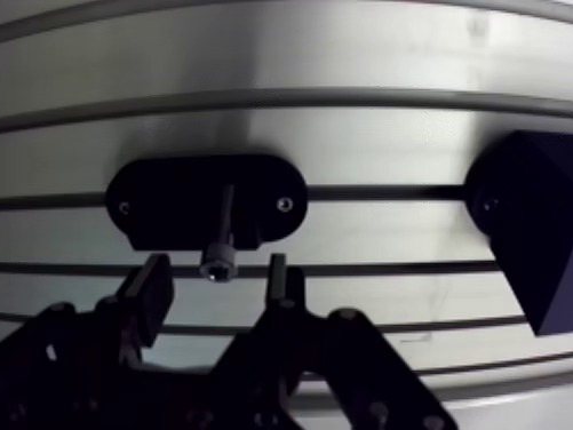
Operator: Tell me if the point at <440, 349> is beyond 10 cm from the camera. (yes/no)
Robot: yes
